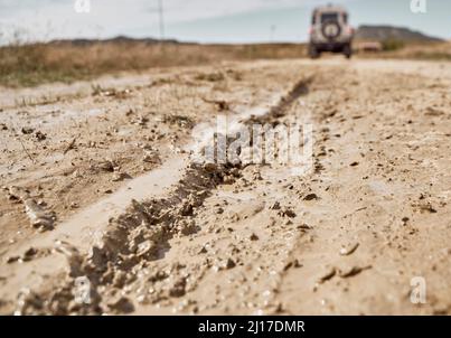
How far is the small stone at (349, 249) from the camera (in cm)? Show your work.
Edge pixels: (339, 253), (359, 245)
Physical span ~ 11.2 cm
Apparent span = sqrt((359 - 339)**2 + (253 - 245)**2) = 22 px
Focal length ~ 460 px
Distance from the camera = focal length * physical span / apparent span = 460 * 11.2 / 22 = 234.2 cm
